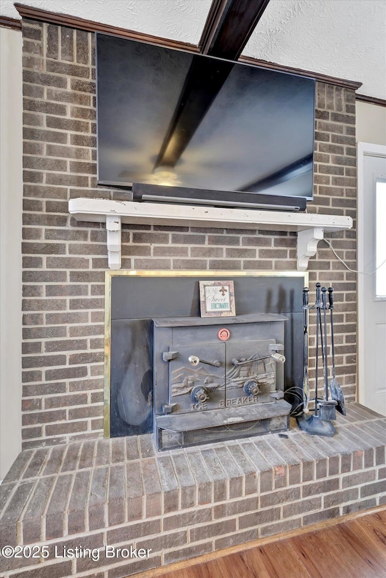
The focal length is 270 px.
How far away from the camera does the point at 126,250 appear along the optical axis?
1462 mm

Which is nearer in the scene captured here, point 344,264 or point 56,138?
point 56,138

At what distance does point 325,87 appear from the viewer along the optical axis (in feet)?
5.81

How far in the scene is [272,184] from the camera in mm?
1570

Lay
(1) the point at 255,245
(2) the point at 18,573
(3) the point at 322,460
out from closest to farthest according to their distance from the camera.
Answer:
(2) the point at 18,573, (3) the point at 322,460, (1) the point at 255,245

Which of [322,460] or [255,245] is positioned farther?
[255,245]

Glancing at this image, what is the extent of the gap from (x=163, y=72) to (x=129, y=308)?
1.25m

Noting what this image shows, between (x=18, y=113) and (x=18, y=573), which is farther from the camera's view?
(x=18, y=113)

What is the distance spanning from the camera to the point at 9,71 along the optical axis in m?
1.34

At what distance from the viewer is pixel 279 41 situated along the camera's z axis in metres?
1.48

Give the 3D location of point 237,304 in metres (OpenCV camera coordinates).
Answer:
(0.27, 0.09, 1.61)

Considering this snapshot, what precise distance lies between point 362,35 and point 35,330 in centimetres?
235

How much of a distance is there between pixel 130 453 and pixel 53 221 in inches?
48.2

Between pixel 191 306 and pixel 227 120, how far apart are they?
106cm

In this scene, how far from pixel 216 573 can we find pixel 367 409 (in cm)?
129

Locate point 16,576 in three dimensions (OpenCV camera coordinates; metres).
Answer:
(-0.63, 1.04, 0.96)

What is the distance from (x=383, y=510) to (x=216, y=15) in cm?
257

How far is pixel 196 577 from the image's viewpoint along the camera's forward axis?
3.49 ft

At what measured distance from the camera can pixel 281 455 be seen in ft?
4.23

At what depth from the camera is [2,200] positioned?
133cm

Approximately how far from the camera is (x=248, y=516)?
46.6 inches

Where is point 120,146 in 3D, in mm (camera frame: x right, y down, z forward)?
(-369, -724, 1355)

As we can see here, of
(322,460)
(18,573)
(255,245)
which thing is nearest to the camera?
(18,573)
